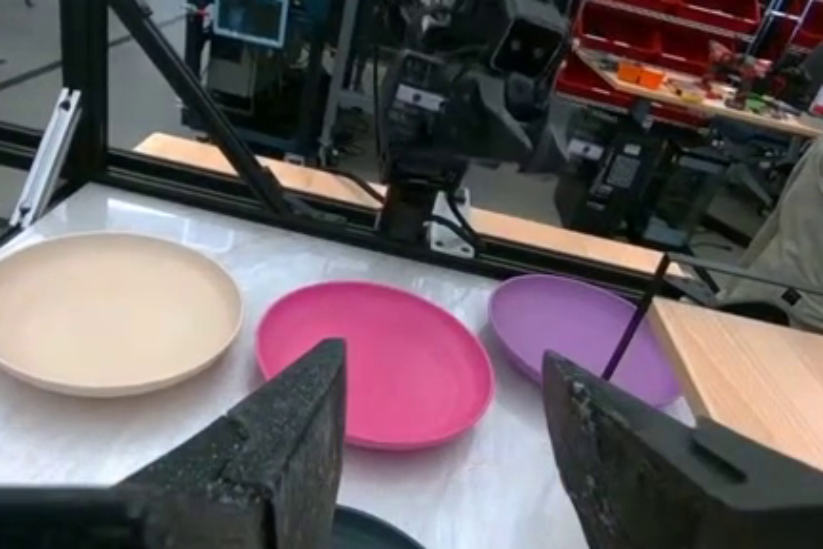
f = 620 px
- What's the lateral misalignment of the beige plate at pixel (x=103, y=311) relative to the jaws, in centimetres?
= 22.9 to the left
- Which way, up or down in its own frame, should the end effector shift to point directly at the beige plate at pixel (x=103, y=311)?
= down
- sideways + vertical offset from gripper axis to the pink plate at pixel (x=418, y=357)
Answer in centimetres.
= 2.4 to the right, 20.8 down
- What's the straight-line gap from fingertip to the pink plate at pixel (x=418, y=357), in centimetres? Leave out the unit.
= 41.8
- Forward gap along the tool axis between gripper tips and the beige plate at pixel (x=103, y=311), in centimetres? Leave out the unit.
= 34.7
